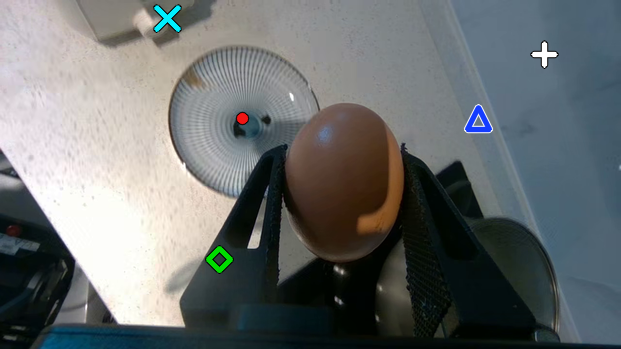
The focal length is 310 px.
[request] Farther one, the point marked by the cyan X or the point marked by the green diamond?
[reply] point marked by the cyan X
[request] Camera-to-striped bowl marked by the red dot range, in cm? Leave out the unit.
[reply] 39.5
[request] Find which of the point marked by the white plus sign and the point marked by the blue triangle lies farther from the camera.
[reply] point marked by the blue triangle
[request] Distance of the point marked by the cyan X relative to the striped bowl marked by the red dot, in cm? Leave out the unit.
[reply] 14.6
